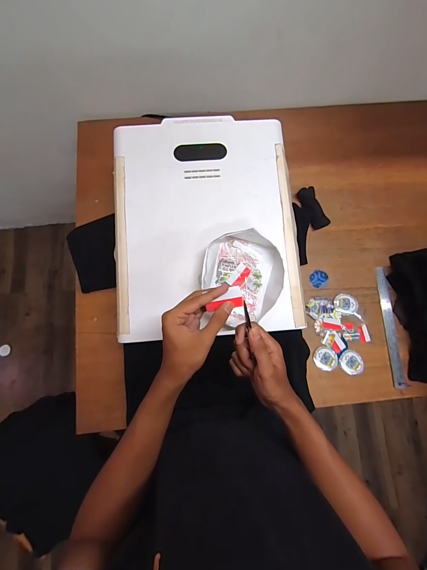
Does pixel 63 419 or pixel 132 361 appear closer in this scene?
pixel 132 361

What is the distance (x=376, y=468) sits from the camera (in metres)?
1.418

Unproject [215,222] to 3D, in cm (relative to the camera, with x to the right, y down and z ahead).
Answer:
(0.5, -14.2, 61.2)

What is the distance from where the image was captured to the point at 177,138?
640 mm

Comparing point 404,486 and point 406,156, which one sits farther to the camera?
point 404,486

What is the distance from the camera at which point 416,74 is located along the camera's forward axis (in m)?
0.839

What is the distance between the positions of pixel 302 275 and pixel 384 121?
56.1 cm

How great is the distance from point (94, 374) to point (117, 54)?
0.950 meters

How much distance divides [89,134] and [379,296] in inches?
38.92

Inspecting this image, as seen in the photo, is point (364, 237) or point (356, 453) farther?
point (356, 453)

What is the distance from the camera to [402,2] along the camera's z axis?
2.383 feet

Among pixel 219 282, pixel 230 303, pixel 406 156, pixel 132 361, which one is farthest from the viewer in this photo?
pixel 406 156

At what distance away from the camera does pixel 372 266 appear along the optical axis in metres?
0.765

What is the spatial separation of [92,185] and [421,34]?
1.023 meters

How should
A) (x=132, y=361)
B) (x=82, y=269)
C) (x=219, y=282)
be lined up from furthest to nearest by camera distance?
(x=82, y=269), (x=132, y=361), (x=219, y=282)

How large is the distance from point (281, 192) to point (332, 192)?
282 millimetres

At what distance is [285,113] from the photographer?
2.883 ft

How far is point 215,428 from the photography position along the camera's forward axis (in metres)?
0.525

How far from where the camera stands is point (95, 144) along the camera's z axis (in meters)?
0.824

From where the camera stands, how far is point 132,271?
1.922ft

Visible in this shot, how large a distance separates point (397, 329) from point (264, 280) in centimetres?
45.1

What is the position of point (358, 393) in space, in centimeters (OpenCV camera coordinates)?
(38.3, 28.7, 71.5)

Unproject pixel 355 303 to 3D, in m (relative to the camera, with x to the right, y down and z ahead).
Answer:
(0.389, 0.051, 0.743)
